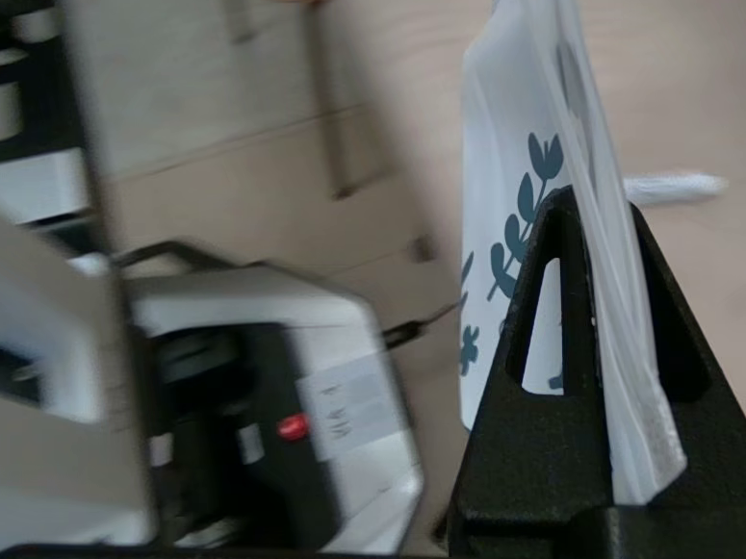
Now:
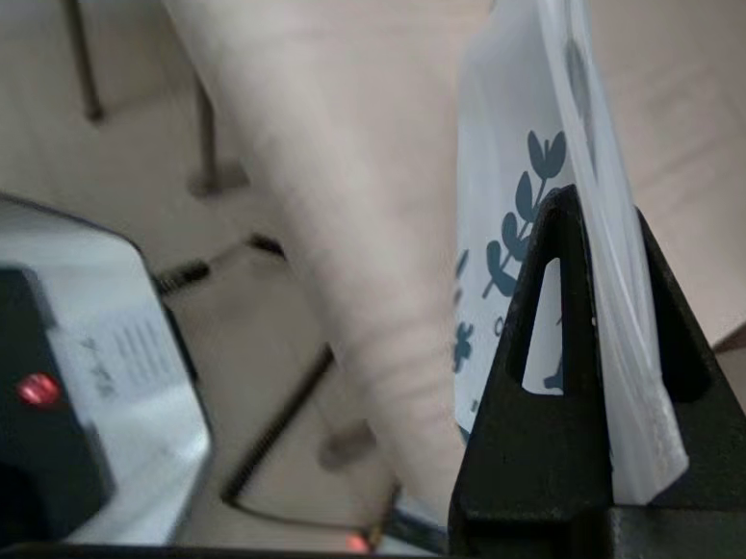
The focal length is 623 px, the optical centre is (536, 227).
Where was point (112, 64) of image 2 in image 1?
[354, 151]
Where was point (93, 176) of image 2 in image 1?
[339, 245]
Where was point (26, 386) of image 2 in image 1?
[283, 426]
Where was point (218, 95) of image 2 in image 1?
[416, 196]
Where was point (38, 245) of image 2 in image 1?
[292, 305]
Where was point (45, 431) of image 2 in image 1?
[299, 463]
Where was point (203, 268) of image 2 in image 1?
[418, 326]
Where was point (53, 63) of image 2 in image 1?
[313, 153]
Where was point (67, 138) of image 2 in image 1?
[321, 213]
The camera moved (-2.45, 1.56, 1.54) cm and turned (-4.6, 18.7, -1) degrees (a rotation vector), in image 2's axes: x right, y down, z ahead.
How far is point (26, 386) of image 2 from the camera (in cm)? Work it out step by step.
Same point in image 1: (283, 426)
Lens distortion: too large to triangulate
Depth by eye ~ 58.8 cm
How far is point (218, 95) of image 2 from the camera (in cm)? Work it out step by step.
Same point in image 1: (416, 196)
Lens distortion: small
Without the rotation = (416, 196) rotated by (4.6, -18.7, 1) degrees = (181, 133)
Parallax in y = 133 - 95 = 38 px
Pixels from centre = 133 - 227 = -94 px
Depth = (focal length * move down - pixels from centre * move ahead) / parallax = (623 * 1.56 - (-94) * 1.54) / 38 = (971.88 - (-144.76)) / 38 = 1116.64 / 38 = 29.4 cm
